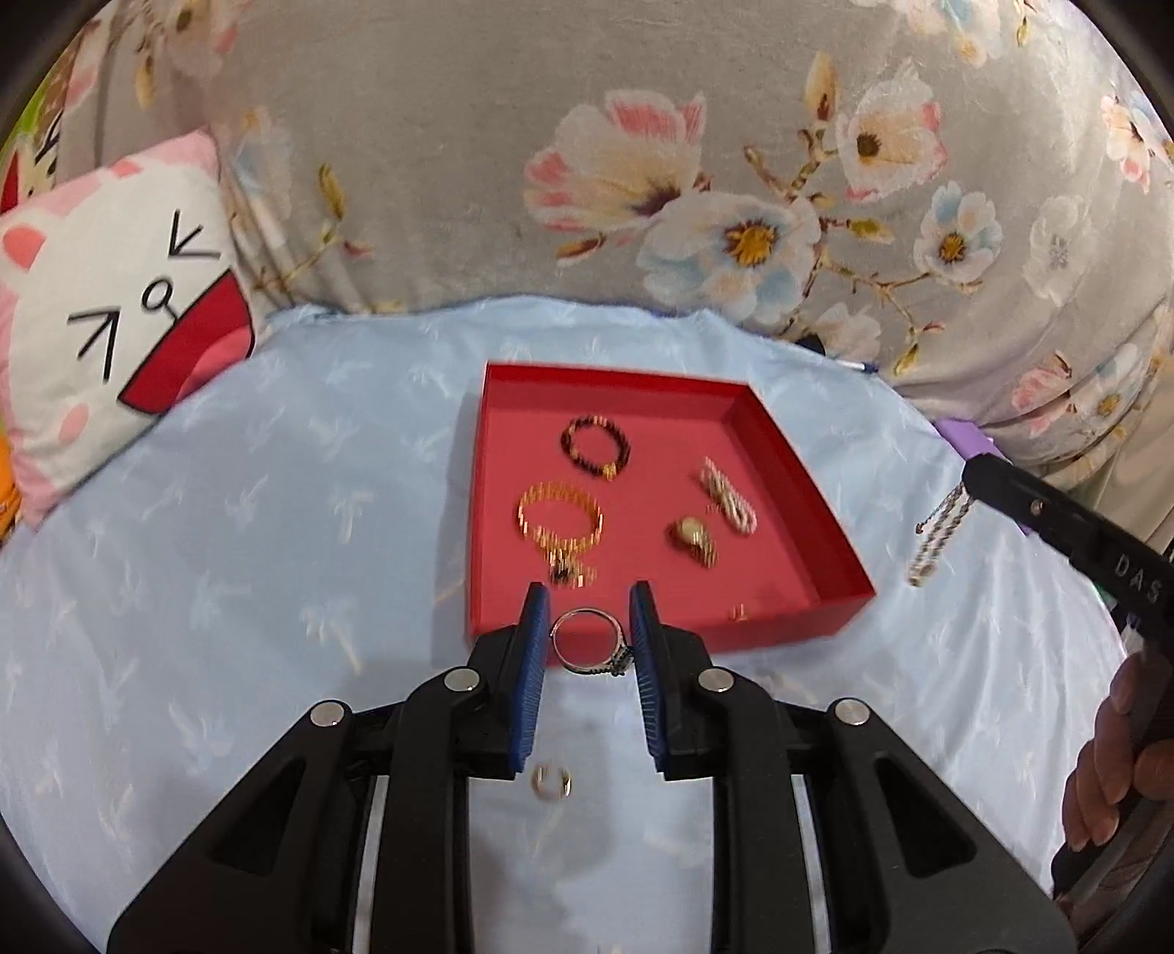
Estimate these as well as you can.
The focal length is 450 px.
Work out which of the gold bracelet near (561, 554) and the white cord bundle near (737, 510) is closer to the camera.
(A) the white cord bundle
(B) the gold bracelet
(B) the gold bracelet
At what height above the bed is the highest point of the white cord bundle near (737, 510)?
0.015 meters
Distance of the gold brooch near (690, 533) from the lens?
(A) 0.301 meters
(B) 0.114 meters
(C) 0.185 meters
(A) 0.301 meters
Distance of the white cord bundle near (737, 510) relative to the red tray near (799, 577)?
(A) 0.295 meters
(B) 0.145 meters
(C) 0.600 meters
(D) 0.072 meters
(D) 0.072 meters
